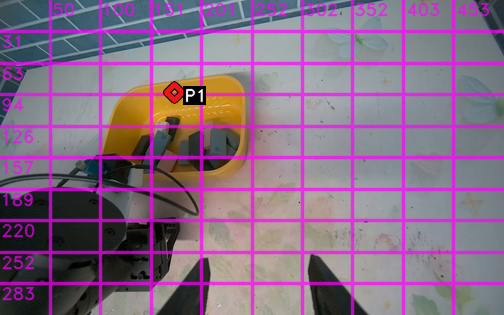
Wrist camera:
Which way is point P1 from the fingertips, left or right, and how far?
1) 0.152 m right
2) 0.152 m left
2) 0.152 m left
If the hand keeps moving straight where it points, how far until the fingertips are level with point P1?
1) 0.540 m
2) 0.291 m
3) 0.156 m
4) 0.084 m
2) 0.291 m
